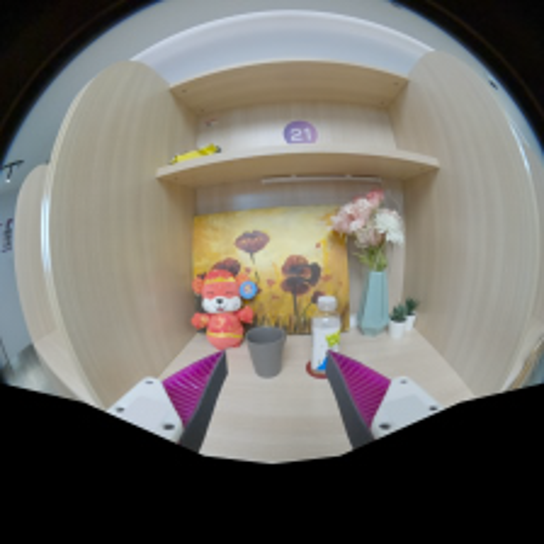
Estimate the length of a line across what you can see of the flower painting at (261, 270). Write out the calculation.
Actual size ≈ 48.5 cm
Endpoints: (195, 270), (346, 270)
Apparent size = 346 - 195 = 151 px
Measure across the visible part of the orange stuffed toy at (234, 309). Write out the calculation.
Actual size ≈ 13.1 cm
Endpoints: (205, 309), (251, 309)
Apparent size = 251 - 205 = 46 px
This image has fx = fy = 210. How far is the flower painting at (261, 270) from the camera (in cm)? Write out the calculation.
Distance from the camera = focal length × actual size / apparent size = 210 × 48.5 / 151 = 67.5 cm
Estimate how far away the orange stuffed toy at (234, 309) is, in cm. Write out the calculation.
Distance from the camera = focal length × actual size / apparent size = 210 × 13.1 / 46 = 59.8 cm
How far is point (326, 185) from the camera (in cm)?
65.1
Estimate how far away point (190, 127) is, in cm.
59.7
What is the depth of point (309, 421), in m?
0.31
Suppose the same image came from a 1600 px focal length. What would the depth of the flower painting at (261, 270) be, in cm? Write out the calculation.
Distance from the camera = focal length × actual size / apparent size = 1600 × 48.5 / 151 = 513.9 cm
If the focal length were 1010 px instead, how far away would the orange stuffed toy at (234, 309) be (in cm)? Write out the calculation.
Distance from the camera = focal length × actual size / apparent size = 1010 × 13.1 / 46 = 287.6 cm
